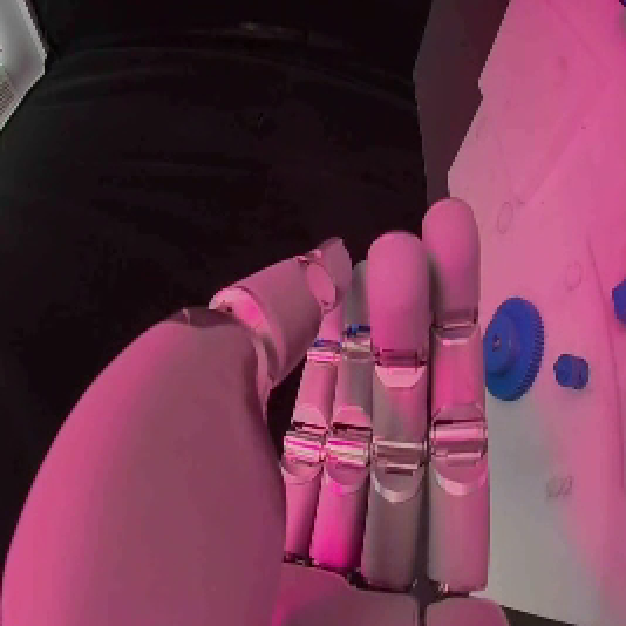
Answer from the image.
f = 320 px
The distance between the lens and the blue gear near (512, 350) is 8.0 inches.
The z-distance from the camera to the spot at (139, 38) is 45.2 inches.
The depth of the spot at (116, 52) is 43.8 inches.
